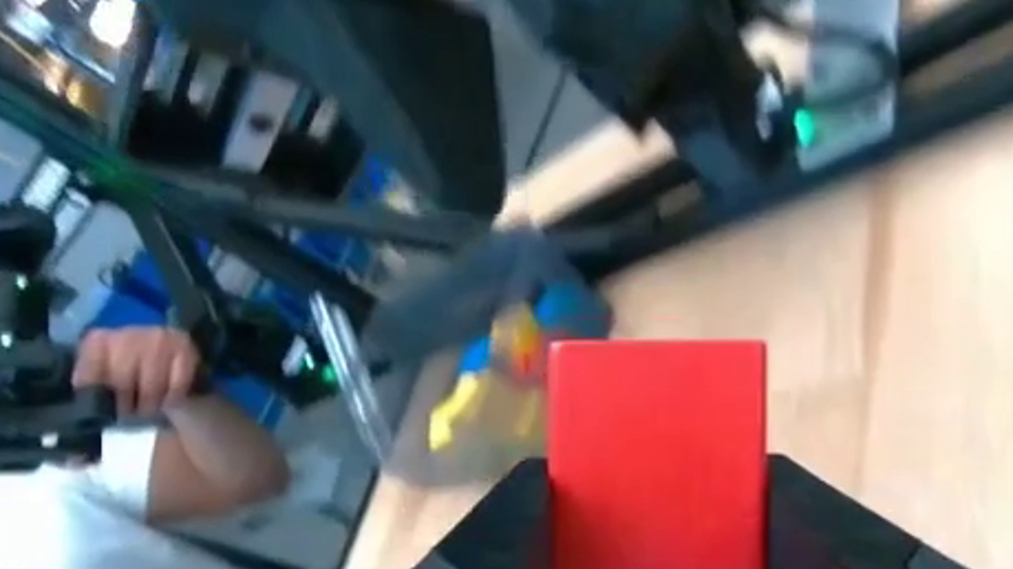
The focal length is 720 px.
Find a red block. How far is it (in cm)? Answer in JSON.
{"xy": [654, 400], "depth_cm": 9.5}
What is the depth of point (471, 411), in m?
0.405
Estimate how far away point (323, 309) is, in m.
0.601
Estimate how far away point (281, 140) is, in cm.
18.1
